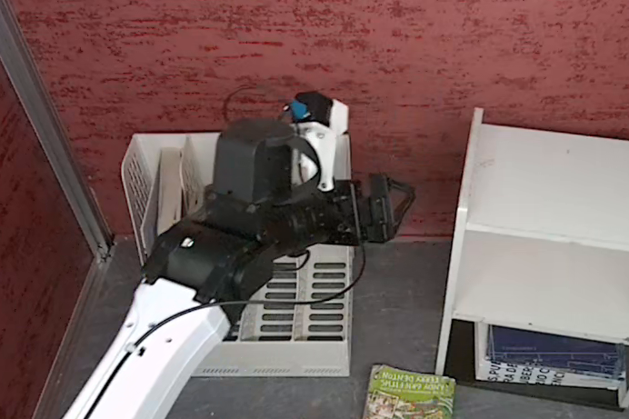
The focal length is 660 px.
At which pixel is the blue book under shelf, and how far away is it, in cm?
(517, 354), 97.6 cm
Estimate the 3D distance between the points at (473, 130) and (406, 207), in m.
0.222
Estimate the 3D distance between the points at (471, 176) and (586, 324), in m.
0.271
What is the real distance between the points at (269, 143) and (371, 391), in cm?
53.2
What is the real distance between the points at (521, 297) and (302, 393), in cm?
36.9
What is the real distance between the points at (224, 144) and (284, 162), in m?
0.049
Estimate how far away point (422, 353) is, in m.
1.075
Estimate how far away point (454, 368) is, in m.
1.039
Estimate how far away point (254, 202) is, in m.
0.537
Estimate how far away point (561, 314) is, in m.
0.909
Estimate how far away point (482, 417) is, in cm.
100.1
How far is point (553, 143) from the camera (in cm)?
88.6
